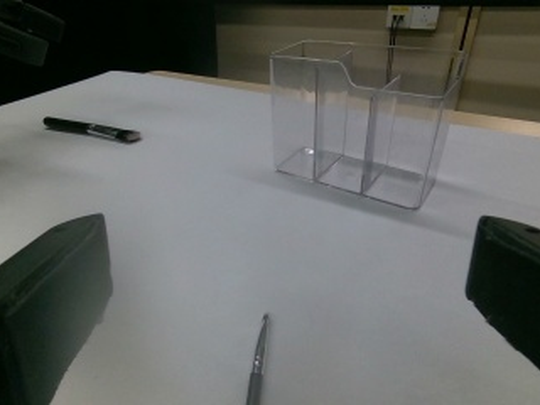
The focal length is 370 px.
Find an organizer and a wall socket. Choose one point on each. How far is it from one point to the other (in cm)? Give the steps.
Organizer: at (365, 97), depth: about 24.5 cm
Wall socket: at (422, 19), depth: about 127.5 cm
Gap in the image plane: about 77.3 cm
Depth gap = 127.5 - 24.5 = 103.0 cm
Straight-line distance = sqrt(gap in the image plane^2 + depth gap^2) = sqrt(77.3^2 + 103.0^2) = 128.8 cm
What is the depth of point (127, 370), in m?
0.178
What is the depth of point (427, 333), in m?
0.184
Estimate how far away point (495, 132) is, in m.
0.373
